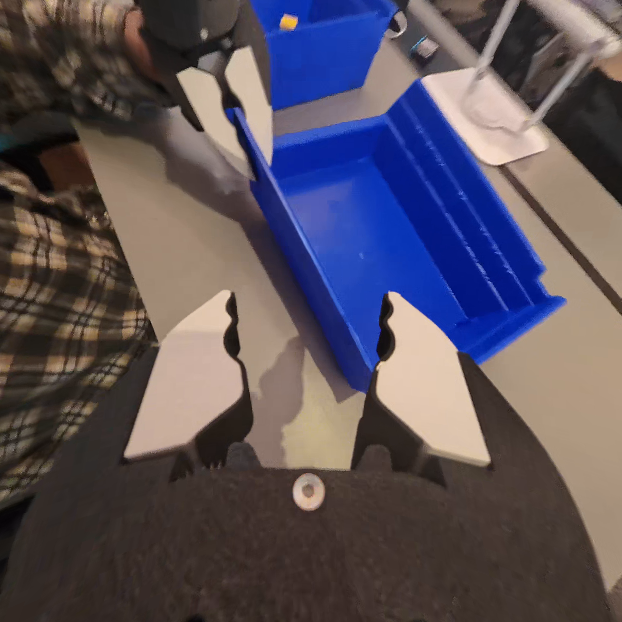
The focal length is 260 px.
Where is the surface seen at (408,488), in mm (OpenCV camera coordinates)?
(19, 34, 50)

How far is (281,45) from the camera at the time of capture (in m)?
0.326

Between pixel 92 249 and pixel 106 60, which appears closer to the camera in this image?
pixel 106 60

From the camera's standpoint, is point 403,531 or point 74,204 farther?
point 74,204

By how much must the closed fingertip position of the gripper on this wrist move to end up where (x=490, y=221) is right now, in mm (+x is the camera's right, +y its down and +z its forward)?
(191, -86, 133)

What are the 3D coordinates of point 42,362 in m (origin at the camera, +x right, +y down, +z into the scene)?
(-0.276, 0.053, 0.269)

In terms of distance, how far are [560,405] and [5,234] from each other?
648 millimetres

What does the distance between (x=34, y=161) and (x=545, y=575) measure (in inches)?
26.70

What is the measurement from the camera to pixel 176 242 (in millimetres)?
317

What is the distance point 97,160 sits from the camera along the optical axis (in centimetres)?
33.7

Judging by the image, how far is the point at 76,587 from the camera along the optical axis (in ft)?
0.125

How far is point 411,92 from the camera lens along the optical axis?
0.973ft

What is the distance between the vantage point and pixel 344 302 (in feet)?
1.026

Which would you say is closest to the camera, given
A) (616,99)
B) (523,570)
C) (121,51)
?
(523,570)

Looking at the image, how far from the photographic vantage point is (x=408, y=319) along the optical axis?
0.343 ft

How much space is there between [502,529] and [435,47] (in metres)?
0.786

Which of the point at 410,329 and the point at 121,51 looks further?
the point at 121,51

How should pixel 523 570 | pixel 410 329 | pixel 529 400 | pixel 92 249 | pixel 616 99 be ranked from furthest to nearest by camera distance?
pixel 616 99 → pixel 92 249 → pixel 529 400 → pixel 410 329 → pixel 523 570

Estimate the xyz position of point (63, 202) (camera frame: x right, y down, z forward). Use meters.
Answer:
(-0.324, -0.141, 0.341)

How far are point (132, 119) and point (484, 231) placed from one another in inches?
18.99

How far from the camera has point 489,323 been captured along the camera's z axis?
28.2 cm

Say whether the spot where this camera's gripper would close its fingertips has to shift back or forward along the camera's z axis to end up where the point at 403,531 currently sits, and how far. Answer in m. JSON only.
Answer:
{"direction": "back", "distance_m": 0.099}

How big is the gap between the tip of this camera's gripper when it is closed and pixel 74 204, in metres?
0.411

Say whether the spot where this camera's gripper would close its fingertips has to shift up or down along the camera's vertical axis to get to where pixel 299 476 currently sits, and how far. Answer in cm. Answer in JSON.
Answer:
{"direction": "down", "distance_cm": 4.2}

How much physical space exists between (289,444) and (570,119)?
1.429m

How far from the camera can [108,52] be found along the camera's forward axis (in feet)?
0.889

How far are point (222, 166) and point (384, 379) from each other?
1.279 feet
